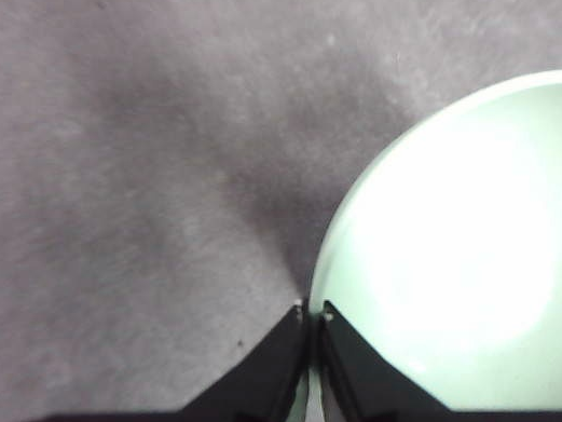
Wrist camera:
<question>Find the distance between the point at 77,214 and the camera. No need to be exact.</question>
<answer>31cm</answer>
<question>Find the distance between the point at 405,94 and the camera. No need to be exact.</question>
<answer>36cm</answer>
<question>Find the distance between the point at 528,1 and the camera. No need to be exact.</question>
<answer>39cm</answer>
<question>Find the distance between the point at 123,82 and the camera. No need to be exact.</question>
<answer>33cm</answer>
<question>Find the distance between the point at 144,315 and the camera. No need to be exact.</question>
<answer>30cm</answer>
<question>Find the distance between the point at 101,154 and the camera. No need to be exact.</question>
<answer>32cm</answer>
